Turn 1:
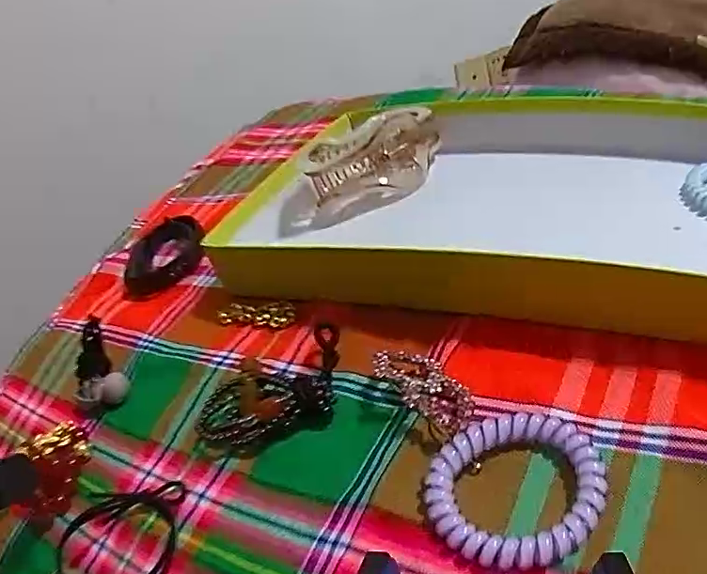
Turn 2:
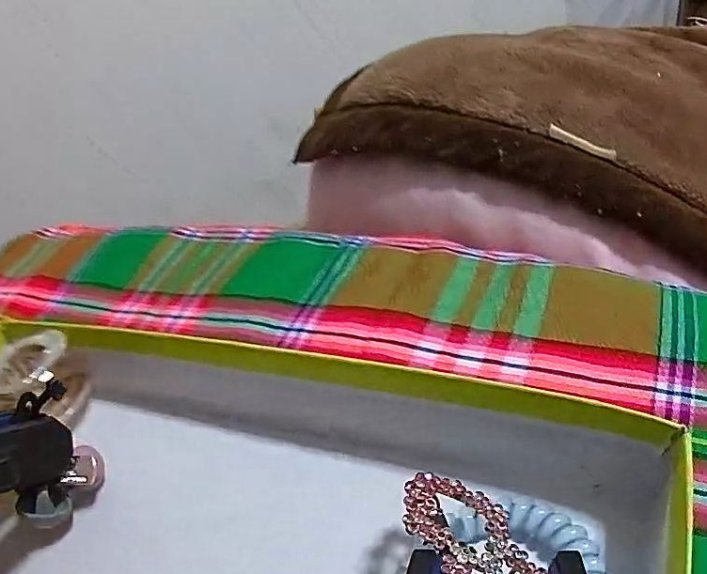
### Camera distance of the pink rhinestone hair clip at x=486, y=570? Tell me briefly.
Close to 11.4 cm.

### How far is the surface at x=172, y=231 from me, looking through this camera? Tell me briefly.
Around 31.9 cm.

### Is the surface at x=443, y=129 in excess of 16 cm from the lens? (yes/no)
Yes

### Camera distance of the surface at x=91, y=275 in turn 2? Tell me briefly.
The surface at x=91, y=275 in turn 2 sits about 30.7 cm away.

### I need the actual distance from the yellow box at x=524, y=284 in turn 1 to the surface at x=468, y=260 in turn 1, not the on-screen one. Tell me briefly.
About 2.2 cm.

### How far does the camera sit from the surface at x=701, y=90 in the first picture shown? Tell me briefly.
Around 37.6 cm.

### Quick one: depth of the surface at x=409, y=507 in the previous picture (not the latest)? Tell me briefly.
Looks like 16.7 cm.

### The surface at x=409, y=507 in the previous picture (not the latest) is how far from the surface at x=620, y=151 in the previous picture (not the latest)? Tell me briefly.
Close to 22.9 cm.

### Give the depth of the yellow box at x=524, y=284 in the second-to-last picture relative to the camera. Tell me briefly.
I'd estimate 19.9 cm.

